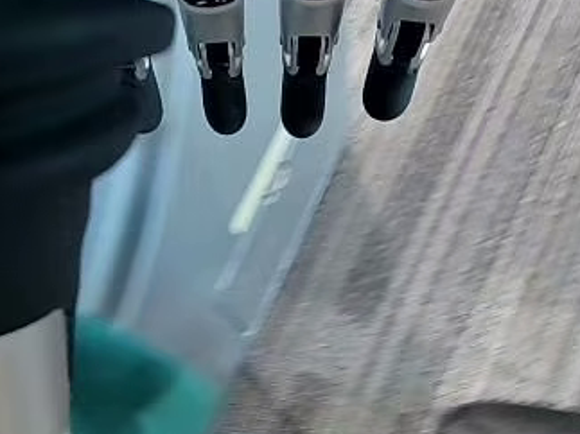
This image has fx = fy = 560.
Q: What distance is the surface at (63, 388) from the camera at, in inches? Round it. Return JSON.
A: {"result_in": 3}
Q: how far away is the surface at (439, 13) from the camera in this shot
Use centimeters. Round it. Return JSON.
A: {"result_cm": 15}
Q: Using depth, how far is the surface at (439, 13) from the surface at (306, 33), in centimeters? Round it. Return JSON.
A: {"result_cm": 4}
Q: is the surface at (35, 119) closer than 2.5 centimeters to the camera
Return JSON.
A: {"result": false}
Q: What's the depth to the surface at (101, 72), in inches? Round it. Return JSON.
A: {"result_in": 2}
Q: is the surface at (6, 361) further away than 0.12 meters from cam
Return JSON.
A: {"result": false}
